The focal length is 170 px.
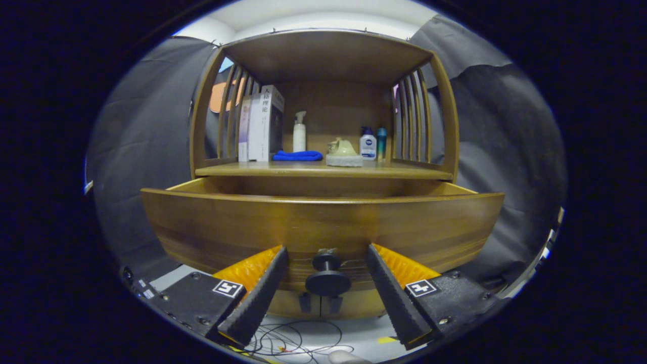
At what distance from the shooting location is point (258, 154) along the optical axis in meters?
0.437

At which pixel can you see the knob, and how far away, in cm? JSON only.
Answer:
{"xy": [327, 276], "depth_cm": 10.6}

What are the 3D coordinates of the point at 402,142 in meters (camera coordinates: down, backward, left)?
(-0.179, -0.499, -0.250)

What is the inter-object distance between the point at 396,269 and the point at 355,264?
6.0 centimetres

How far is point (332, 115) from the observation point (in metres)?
0.565

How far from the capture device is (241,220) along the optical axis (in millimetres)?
138

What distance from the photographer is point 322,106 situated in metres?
0.554

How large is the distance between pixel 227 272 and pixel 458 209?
0.768 feet

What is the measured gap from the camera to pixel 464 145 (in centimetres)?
65.6

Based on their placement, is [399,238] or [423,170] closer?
[399,238]

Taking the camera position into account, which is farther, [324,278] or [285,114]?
[285,114]

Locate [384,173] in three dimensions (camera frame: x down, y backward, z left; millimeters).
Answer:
(-30, -272, -98)

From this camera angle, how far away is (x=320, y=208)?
0.137 meters

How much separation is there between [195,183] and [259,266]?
0.794 feet

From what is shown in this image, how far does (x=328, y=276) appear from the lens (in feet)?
0.349

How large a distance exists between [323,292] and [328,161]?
266 millimetres

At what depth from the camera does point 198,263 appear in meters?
0.153

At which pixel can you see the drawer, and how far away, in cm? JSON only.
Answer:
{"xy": [323, 222], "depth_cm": 14.1}

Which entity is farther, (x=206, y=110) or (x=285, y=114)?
(x=285, y=114)
